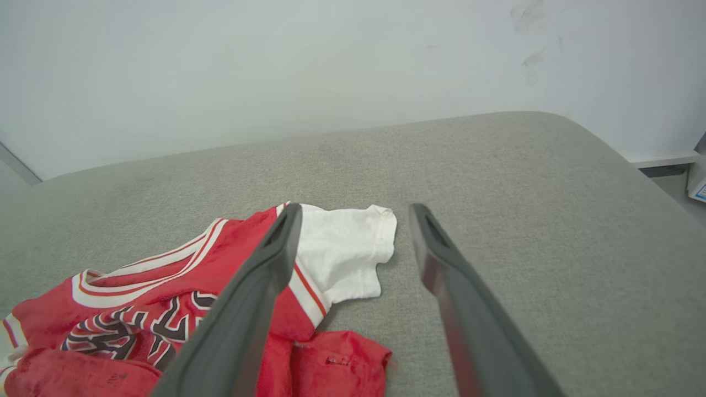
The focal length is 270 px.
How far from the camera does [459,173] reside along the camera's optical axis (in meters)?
0.327

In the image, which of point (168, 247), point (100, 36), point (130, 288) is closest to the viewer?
point (130, 288)

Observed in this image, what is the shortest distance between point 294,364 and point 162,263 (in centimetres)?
18.7

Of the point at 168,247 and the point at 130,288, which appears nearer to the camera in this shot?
the point at 130,288

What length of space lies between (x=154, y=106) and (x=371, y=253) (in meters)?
0.679

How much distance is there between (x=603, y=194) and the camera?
277mm

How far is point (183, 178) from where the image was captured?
415mm

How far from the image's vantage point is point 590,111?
0.596m

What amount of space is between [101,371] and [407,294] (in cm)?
23.1

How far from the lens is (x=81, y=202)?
0.421 meters

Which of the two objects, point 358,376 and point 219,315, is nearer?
point 219,315

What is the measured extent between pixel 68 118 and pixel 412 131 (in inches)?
33.86

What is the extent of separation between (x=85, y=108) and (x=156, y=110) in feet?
0.623

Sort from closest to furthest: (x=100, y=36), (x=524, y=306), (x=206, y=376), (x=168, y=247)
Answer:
(x=206, y=376), (x=524, y=306), (x=168, y=247), (x=100, y=36)

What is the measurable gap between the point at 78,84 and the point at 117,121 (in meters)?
0.108

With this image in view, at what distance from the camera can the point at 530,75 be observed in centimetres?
55.6

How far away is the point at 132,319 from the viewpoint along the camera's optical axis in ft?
0.619

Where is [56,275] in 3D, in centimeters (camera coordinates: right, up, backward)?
(-34.8, -9.6, -29.8)

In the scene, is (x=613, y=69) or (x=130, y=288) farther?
(x=613, y=69)

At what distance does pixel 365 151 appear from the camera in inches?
15.58

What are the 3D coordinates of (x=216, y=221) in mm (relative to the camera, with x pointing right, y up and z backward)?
(-153, -30, -304)

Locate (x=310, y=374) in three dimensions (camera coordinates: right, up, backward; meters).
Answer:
(-0.029, -0.126, -0.186)

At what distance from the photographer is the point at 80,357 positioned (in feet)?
0.593
